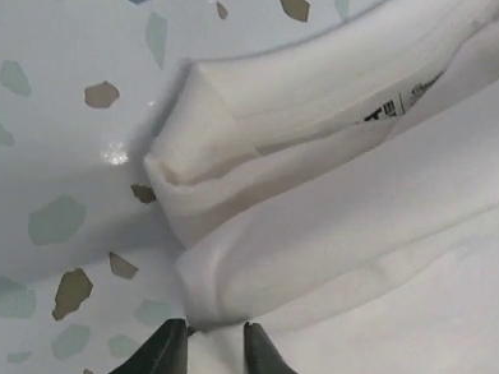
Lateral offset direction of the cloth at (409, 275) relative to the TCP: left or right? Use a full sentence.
In the photo, the cloth at (409, 275) is found to the right of the gripper.

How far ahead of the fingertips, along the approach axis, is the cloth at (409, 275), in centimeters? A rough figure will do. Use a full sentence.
The axial distance from the jaws to the cloth at (409, 275) is 4 cm.

